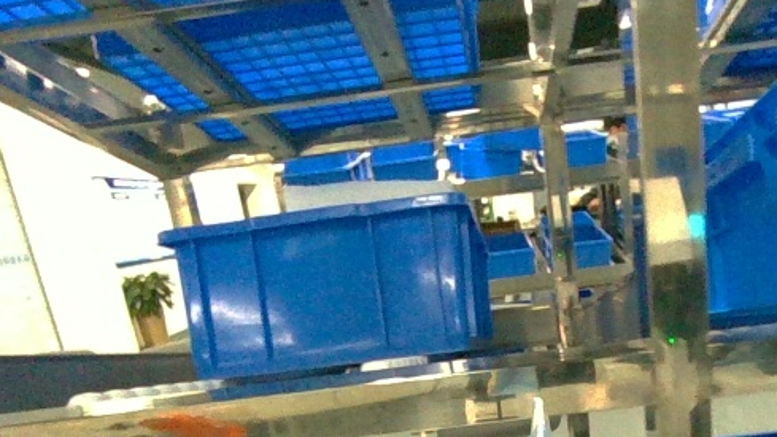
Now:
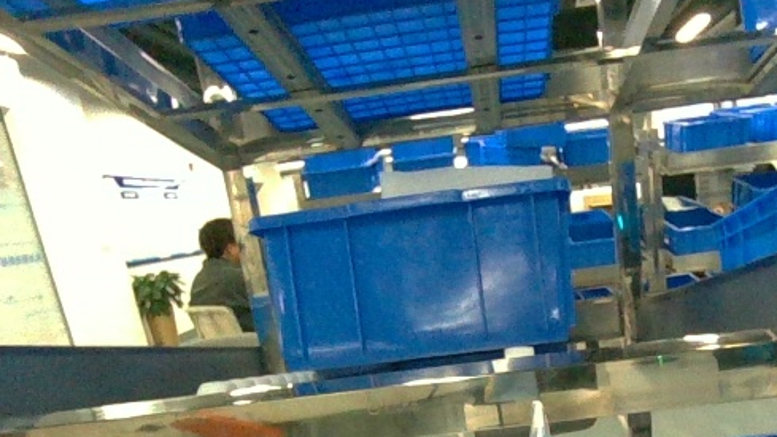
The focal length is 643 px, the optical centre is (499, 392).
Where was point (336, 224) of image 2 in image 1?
[241, 237]
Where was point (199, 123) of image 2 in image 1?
[131, 134]
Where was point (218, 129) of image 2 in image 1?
[156, 140]
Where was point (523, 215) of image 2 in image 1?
[421, 228]
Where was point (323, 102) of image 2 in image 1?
[247, 115]
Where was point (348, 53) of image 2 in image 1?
[268, 67]
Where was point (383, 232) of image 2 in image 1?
[287, 245]
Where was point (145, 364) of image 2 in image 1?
[66, 372]
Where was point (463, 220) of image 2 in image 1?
[363, 233]
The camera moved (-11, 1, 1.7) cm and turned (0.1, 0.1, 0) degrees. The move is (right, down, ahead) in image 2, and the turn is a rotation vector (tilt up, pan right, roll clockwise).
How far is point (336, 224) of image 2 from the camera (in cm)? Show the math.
Same point in image 1: (241, 237)
Lens distortion: small
With the camera's turn undone = (241, 237) rotated by (-0.1, -0.1, 0) degrees = (240, 238)
Disparity in x = 240 - 336 = -96 px
Pixels from centre = 240 - 499 = -259 px
Depth = (focal length · move right - pixels from centre · move ahead) / disparity = (643 · (-11) - (-259) · 1.7) / (-96) = (-7073 - (-440.3)) / (-96) = -6632.7 / (-96) = 69.1 cm
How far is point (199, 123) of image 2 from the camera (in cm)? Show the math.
Same point in image 1: (131, 134)
Lens distortion: small
With the camera's turn undone = (131, 134) rotated by (-0.1, -0.1, 0) degrees = (130, 135)
Disparity in x = 130 - 199 = -69 px
Pixels from centre = 130 - 499 = -369 px
Depth = (focal length · move right - pixels from centre · move ahead) / disparity = (643 · (-11) - (-369) · 1.7) / (-69) = (-7073 - (-627.3)) / (-69) = -6445.7 / (-69) = 93.4 cm
